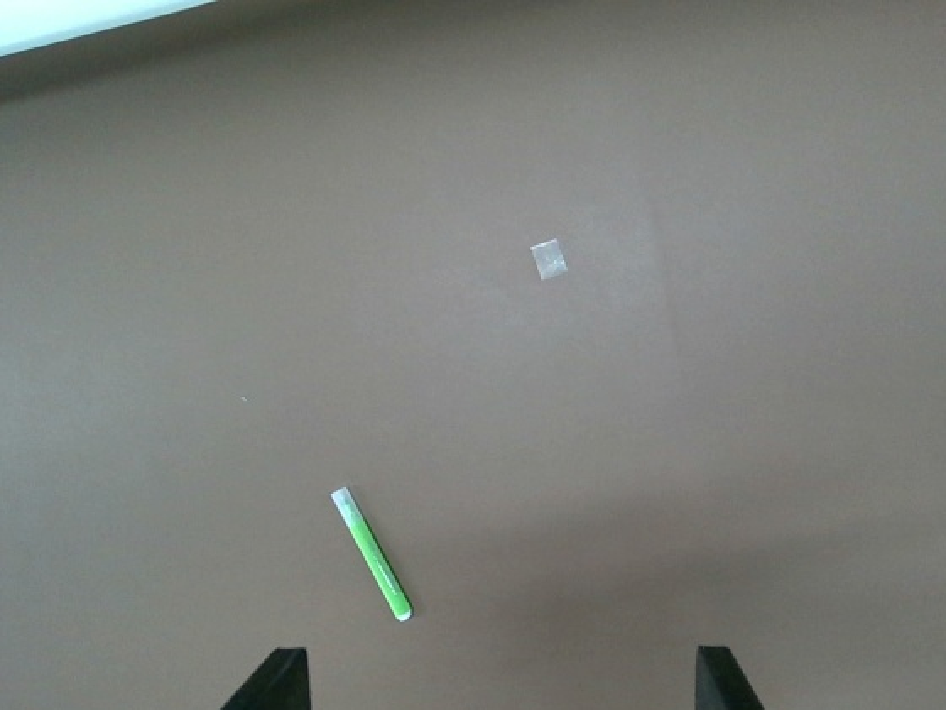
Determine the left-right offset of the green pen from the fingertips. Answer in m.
0.145 meters left
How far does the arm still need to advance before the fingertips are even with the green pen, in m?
0.412 meters
